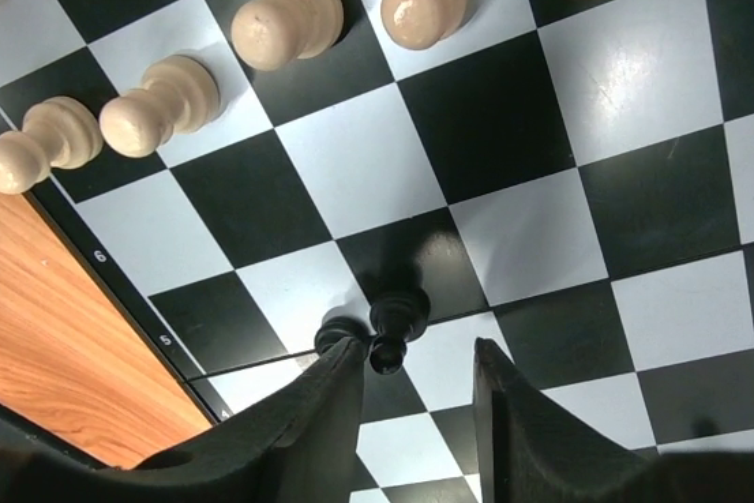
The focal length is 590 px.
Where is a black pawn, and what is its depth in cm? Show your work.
Location: (400, 311)
Endpoints: (399, 292), (399, 368)
Size in pixels = 368 - 292 = 76 px
Physical size ~ 2.0 cm
Distance = focal length * physical size / size in pixels = 590 * 2.0 / 76 = 15.5 cm
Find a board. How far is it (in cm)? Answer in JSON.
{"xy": [681, 175], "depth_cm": 13.1}
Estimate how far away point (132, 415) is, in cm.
22.6
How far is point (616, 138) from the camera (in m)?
0.13
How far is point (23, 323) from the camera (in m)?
0.20
